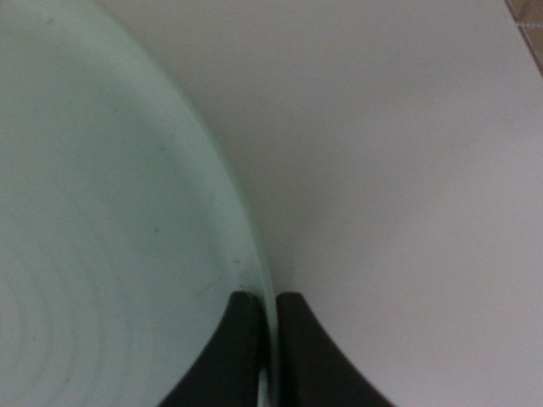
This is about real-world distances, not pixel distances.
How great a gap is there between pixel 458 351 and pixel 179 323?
71mm

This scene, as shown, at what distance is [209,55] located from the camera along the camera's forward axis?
0.12 meters

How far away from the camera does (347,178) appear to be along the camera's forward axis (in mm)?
124

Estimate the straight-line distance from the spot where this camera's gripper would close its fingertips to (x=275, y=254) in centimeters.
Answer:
2.3

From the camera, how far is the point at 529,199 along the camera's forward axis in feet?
0.40

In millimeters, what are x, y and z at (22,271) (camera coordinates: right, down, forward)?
(-67, 18, 133)

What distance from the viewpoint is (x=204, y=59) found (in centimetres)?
12.0

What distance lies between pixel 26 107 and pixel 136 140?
0.095 ft

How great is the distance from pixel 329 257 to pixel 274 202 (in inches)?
0.77

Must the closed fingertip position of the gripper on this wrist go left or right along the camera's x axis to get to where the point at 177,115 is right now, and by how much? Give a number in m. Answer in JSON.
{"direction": "left", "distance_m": 0.020}

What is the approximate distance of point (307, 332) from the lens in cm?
9.8

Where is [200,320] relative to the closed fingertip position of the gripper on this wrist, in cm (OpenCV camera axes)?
(-1.6, -0.2, 1.3)

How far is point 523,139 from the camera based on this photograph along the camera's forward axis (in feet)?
0.39

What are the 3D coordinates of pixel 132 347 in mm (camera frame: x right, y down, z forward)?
(-37, 39, 136)

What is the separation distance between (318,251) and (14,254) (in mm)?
81

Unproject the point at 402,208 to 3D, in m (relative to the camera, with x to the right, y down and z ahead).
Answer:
(0.031, 0.001, 0.125)

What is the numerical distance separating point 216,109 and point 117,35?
2.9cm

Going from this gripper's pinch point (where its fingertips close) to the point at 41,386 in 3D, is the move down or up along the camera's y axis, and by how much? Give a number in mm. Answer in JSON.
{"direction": "down", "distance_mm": 19}

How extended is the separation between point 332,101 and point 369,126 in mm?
10

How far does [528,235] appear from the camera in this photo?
124 millimetres

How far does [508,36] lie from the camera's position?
0.12m

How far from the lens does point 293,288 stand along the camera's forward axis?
0.13 metres
